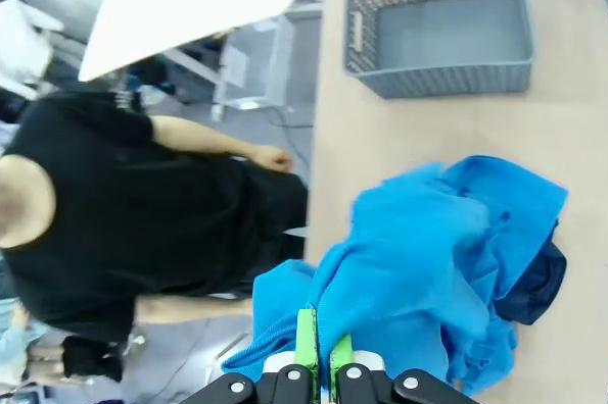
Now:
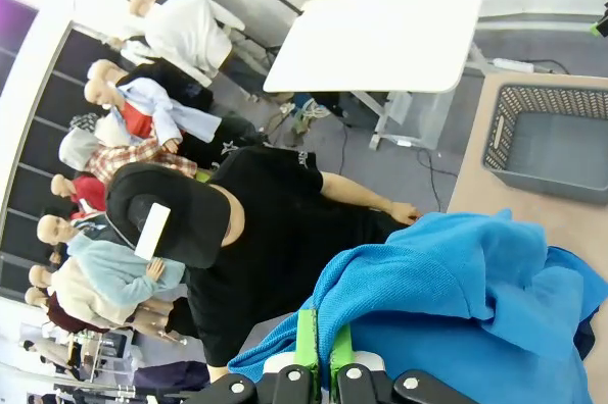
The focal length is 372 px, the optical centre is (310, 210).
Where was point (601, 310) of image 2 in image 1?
[561, 222]
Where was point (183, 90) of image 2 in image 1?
[5, 106]
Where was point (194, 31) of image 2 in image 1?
[10, 41]
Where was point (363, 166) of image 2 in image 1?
hidden
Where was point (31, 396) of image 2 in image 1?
out of view
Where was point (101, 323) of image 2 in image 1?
[1, 389]
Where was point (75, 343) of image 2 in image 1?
out of view
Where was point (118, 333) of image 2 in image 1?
[26, 391]
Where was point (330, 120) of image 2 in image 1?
[166, 104]
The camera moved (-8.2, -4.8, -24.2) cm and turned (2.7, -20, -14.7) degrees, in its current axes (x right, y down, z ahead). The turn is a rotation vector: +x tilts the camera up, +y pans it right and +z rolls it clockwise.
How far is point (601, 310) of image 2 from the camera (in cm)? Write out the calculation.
Match in image 1: (561, 222)
Lens distortion: too large to triangulate
Depth by eye ≈ 56.1 cm
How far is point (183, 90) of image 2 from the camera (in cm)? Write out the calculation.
Match in image 1: (5, 106)
Lens distortion: too large to triangulate
Depth by eye ≈ 229.0 cm
